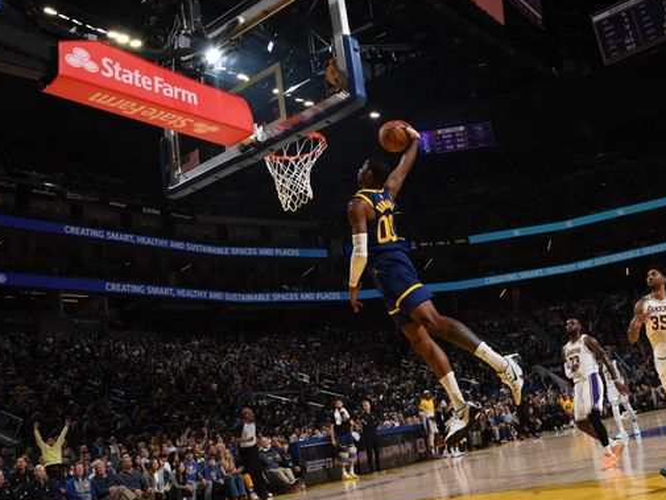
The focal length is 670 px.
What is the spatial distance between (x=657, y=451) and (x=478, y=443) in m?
11.2

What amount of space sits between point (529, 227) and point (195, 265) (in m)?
17.4

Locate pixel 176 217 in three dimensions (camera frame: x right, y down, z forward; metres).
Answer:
(-7.11, -1.48, 31.72)

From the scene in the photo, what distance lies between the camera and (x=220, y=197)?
111 ft

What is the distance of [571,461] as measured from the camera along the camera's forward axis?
10.4 meters

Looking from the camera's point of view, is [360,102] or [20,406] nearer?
[360,102]

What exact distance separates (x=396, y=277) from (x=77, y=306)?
29.0 m

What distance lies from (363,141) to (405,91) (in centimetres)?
372

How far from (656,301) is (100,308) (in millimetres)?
28157

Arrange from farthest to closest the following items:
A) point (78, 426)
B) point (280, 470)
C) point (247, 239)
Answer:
point (247, 239), point (78, 426), point (280, 470)

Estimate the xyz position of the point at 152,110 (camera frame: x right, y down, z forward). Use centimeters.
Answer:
(-209, -163, 817)

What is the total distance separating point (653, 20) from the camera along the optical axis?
79.5ft

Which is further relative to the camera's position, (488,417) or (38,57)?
(488,417)

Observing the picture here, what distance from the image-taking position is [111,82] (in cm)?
772

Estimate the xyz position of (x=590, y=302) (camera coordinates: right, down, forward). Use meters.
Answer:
(13.52, 2.77, 33.95)

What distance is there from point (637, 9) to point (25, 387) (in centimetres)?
2445

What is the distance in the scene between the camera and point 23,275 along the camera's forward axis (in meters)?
25.4

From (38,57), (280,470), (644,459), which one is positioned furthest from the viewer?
(280,470)

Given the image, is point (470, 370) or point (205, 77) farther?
point (470, 370)

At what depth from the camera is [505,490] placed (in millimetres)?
7871

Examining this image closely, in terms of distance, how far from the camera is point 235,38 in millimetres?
9813

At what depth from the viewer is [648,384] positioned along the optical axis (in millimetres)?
25206

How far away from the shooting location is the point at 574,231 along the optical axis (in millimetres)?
37515
